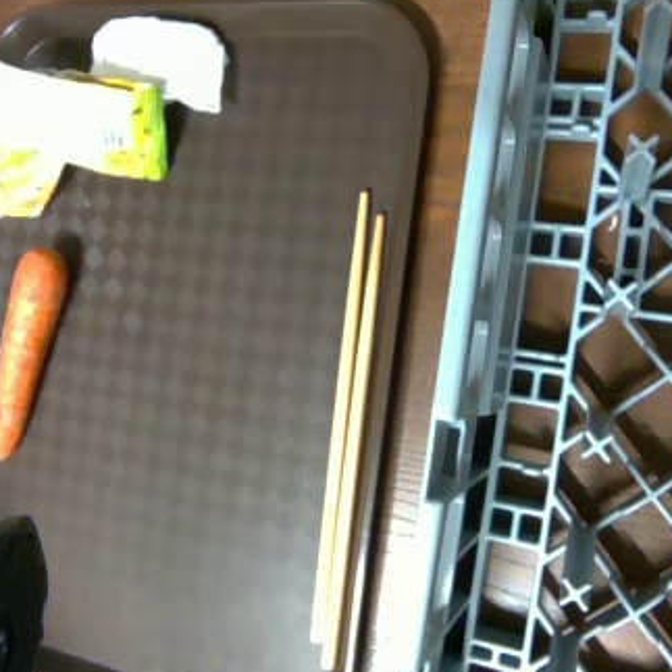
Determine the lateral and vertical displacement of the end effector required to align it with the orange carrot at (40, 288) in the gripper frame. The sideways and vertical offset from the gripper's axis to the orange carrot at (40, 288) is 0.206 m to the left and 0.073 m down.
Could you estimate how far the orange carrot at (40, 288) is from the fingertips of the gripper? Measured at the fingertips, my distance to the orange carrot is 0.367 m.
